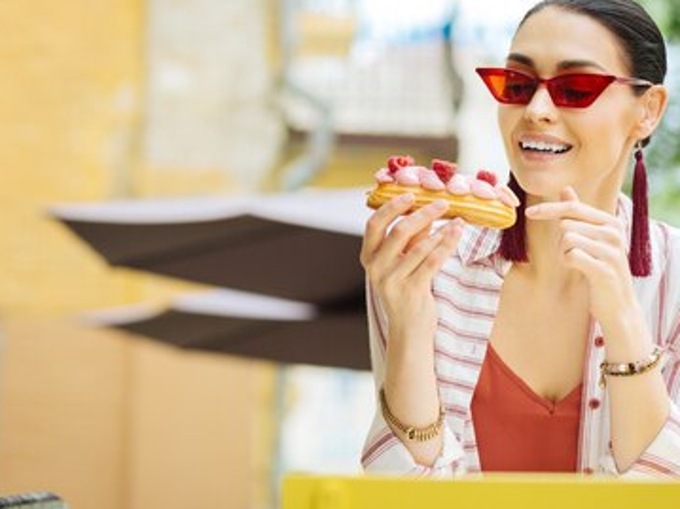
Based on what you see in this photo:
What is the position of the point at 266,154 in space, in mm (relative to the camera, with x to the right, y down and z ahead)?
(-444, -604, 11549)

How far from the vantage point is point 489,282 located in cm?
323

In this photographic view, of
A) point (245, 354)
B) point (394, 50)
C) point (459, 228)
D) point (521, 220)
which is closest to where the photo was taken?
point (459, 228)

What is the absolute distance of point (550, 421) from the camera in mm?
3127

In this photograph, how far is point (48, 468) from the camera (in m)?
11.1

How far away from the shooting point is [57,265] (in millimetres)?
11299

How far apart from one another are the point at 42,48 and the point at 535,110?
8.64 metres

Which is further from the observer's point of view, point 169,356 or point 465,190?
point 169,356

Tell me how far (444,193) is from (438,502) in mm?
1168

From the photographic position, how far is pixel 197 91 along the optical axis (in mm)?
11322

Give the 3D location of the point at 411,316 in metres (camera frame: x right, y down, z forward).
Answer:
(0.11, 0.09, 2.82)

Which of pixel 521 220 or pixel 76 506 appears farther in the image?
pixel 76 506

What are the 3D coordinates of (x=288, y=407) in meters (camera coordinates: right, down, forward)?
(-0.38, 1.16, 14.44)

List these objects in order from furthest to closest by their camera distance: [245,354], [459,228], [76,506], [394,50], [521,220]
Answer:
1. [394,50]
2. [76,506]
3. [245,354]
4. [521,220]
5. [459,228]

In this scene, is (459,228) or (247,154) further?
(247,154)

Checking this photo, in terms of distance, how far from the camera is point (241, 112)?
37.5 feet

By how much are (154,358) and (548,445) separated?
27.3 feet

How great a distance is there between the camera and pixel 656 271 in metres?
3.18

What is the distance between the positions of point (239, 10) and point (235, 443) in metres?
2.58

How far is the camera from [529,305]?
3290 millimetres

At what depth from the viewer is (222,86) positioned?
11.4 meters

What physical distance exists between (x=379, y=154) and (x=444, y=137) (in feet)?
2.32

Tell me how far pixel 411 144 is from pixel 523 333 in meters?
10.5
